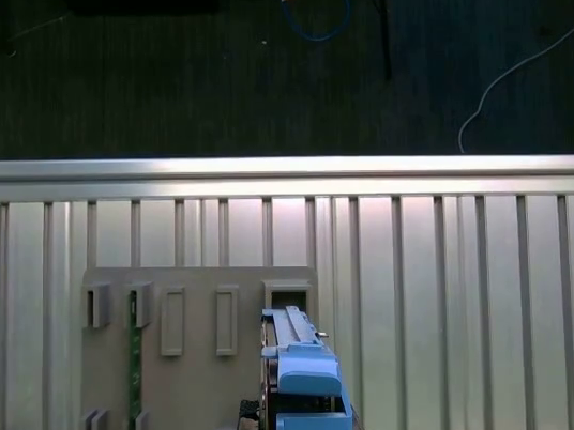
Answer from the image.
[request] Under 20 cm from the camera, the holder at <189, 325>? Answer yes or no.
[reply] no
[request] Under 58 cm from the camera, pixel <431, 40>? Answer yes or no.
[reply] no
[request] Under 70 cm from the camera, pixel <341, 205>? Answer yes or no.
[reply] yes
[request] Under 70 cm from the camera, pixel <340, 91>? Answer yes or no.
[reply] no
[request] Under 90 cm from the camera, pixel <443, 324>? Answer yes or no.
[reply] yes
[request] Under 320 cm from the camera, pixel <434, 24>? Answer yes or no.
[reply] yes
